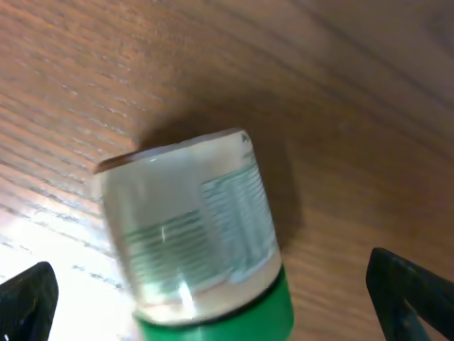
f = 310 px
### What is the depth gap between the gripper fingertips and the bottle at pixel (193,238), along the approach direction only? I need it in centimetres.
1.2 cm

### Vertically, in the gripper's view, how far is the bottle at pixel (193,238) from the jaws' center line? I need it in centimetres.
Up: 0.8 cm

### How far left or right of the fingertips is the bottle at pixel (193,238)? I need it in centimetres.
Left: 0.4 cm

